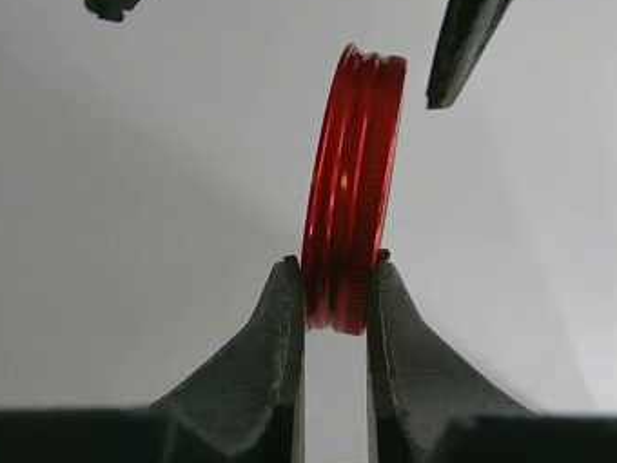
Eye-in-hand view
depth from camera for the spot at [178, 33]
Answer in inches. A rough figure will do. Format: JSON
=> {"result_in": 23}
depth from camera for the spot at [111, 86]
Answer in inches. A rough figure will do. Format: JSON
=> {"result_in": 23}
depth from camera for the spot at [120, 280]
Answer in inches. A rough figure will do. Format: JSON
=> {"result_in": 27}
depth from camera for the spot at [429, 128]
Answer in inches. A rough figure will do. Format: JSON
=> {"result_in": 26}
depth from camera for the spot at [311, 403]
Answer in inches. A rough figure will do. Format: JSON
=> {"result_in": 31}
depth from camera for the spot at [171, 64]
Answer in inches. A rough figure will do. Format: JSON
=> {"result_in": 23}
